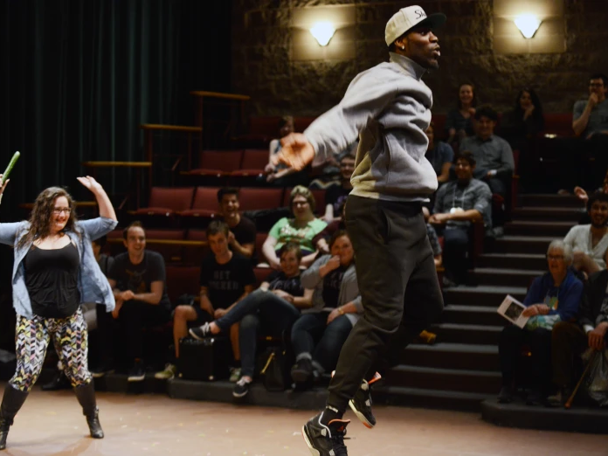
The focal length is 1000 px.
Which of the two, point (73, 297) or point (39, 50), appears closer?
point (73, 297)

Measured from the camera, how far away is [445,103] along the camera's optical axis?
34.6 ft

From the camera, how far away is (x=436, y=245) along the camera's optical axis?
6.88 metres

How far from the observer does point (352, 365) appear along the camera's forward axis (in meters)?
3.25

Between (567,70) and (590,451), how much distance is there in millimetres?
5831

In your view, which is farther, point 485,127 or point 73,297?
point 485,127

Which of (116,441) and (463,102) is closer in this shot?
(116,441)

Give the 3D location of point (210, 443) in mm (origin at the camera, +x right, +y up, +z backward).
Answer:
(-496, -1136, -5259)

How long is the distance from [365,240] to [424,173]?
0.30 m

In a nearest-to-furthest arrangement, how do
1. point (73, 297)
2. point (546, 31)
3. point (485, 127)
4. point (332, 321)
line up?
1. point (73, 297)
2. point (332, 321)
3. point (485, 127)
4. point (546, 31)

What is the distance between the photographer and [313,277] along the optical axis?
6601mm

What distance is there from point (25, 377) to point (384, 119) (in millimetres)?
2833

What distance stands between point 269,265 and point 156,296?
0.89m

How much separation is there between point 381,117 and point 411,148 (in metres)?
0.16

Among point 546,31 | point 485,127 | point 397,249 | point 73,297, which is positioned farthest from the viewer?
point 546,31

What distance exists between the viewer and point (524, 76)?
10250 mm

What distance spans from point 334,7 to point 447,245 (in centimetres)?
458

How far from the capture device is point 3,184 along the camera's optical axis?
15.6 feet

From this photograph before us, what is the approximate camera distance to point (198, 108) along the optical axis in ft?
33.0

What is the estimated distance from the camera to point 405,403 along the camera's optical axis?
20.7ft

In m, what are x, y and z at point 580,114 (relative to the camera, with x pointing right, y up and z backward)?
(2.39, 0.99, -8.59)

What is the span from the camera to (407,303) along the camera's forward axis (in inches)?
135

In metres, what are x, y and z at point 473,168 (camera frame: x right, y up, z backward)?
(1.31, 0.46, -7.65)
